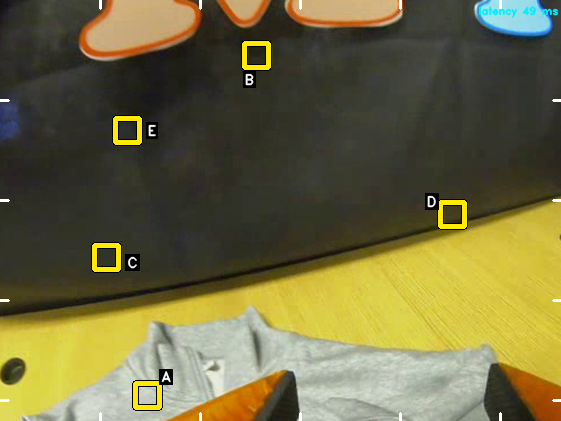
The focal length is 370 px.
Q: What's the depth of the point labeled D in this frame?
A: 50.8 cm
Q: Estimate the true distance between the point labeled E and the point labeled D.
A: 45.8 cm
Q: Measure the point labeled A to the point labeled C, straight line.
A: 18.5 cm
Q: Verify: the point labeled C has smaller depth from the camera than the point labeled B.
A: no
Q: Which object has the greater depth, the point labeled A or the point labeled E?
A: the point labeled E
